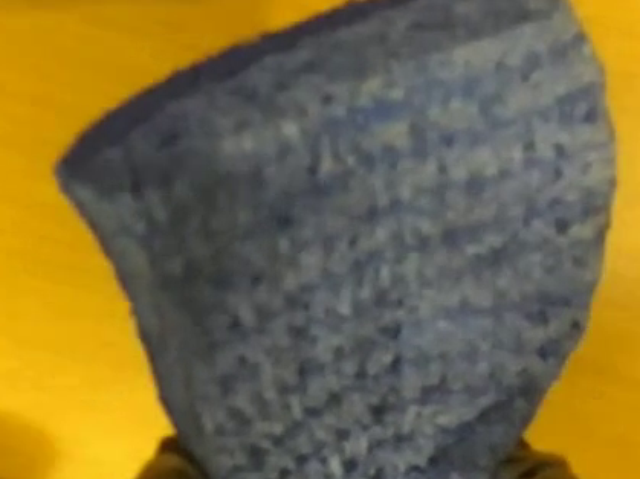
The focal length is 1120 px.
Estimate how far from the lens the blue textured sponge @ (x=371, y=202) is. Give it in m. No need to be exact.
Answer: The depth is 0.14 m.
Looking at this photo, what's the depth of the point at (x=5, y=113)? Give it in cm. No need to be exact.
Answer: About 22 cm from the camera.
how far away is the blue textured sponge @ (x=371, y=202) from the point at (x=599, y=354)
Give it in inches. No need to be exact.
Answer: It comes to 5 in.
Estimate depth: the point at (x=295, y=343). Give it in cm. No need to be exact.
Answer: Its depth is about 14 cm.
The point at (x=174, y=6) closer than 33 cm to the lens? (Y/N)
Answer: Y
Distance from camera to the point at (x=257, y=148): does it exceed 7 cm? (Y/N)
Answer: Y
